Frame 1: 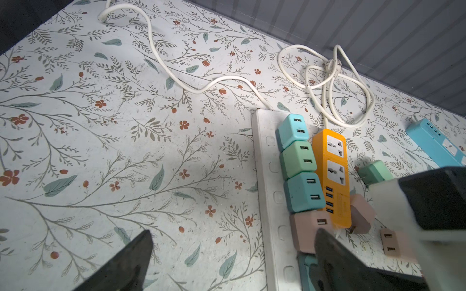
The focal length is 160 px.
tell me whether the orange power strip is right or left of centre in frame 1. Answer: Right.
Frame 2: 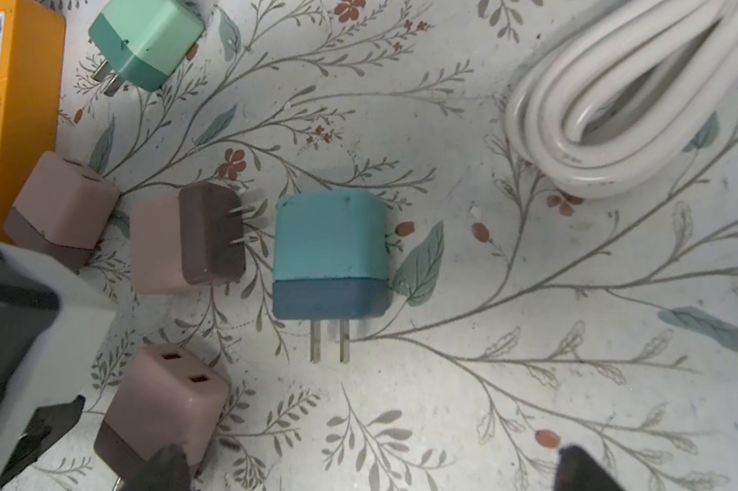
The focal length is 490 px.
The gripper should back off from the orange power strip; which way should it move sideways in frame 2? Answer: Right.
